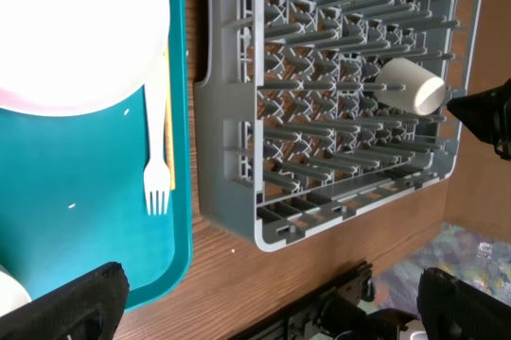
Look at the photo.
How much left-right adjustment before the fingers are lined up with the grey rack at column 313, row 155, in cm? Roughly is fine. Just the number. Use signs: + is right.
+6
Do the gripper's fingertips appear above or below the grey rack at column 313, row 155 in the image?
below
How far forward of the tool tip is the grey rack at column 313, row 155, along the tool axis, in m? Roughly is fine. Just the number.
0.34
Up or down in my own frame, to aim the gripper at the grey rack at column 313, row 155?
down
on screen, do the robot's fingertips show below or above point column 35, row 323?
above
